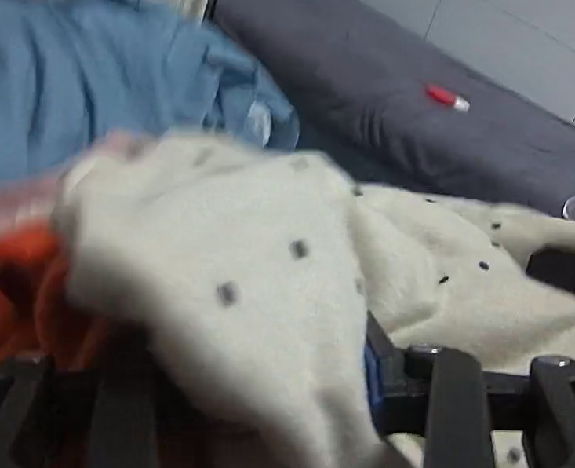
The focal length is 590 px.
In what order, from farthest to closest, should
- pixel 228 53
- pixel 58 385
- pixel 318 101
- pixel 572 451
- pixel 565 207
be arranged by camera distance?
1. pixel 318 101
2. pixel 565 207
3. pixel 228 53
4. pixel 58 385
5. pixel 572 451

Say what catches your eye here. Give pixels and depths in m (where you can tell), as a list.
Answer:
- cream dotted garment (251,243)
- grey bed (408,86): 1.339 m
- orange garment (23,306)

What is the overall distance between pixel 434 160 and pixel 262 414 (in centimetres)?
110.9

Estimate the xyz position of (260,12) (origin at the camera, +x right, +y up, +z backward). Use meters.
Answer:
(-0.073, 0.587, -1.459)

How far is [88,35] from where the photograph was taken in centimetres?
66.2

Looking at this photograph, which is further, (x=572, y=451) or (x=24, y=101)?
(x=24, y=101)

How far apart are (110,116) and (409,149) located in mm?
702

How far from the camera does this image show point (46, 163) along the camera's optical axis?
54.8cm

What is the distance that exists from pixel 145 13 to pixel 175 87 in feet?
0.41

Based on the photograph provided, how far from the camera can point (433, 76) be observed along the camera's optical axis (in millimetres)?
1478

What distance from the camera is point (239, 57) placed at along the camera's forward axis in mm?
766

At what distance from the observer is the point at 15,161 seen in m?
0.50

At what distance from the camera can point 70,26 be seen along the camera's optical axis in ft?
2.17

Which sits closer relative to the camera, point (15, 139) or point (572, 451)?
point (572, 451)

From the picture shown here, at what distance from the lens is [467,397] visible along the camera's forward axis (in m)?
0.09

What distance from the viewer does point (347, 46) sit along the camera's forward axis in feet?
4.74

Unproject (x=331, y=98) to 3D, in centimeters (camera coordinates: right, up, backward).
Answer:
(9.8, 30.1, -126.5)

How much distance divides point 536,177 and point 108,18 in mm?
841
